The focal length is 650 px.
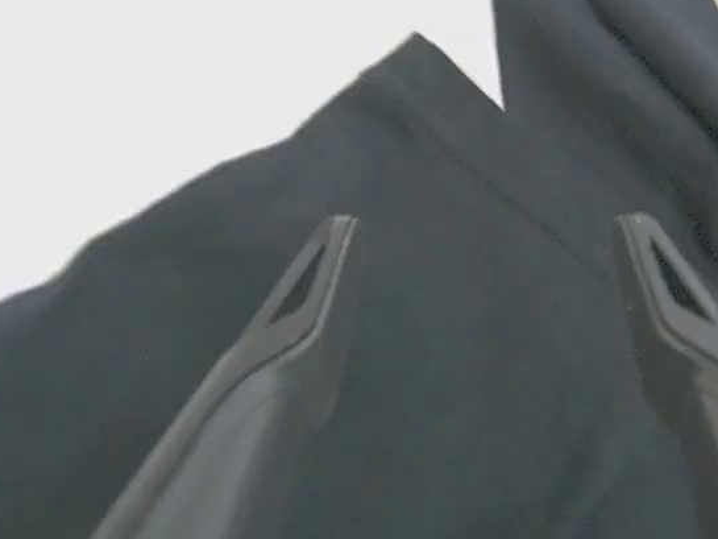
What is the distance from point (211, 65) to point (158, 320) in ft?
0.223

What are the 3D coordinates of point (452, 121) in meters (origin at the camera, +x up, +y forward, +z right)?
(0.042, 0.179, 0.026)

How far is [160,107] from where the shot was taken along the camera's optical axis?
16.6 cm

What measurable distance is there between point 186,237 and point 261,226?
1.7 cm

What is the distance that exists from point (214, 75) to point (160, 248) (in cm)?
4.9

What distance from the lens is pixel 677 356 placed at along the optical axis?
8.1cm

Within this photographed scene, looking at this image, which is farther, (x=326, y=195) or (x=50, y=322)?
(x=326, y=195)

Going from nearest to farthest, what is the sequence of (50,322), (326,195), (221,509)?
(221,509) < (50,322) < (326,195)

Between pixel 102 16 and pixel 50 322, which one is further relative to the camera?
pixel 102 16

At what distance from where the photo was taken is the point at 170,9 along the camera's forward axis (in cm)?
17.6

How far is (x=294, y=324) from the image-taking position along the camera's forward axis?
0.091 metres

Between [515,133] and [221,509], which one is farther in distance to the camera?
[515,133]

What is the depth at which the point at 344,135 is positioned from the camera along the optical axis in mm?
175

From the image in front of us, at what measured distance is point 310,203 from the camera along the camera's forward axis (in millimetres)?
168

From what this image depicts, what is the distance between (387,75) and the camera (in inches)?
7.11

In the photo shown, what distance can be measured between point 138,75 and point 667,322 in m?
0.139

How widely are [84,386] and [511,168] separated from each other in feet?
0.378

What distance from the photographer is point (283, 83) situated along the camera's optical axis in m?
0.176

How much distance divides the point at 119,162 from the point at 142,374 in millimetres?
49

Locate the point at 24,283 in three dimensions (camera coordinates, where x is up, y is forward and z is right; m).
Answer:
(-0.002, 0.145, -0.068)

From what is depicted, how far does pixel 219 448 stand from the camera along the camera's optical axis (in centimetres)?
7.5

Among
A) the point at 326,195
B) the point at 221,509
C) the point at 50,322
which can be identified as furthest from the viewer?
the point at 326,195

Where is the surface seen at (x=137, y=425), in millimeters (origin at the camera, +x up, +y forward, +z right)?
(-31, 146, -45)
